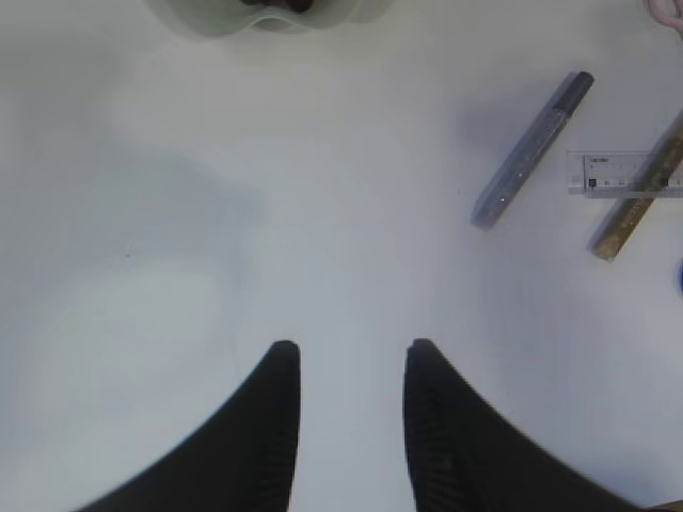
[request] Check whether the width of the silver glue pen located at (539, 139) is under 3 centimetres. Write 1 for yes and 0 for no.
[reply] 1
[request] Roughly how long would you say the silver glue pen located at (539, 139) is? (in cm) A rough figure will do. Don't use digits.
[reply] Thirteen centimetres
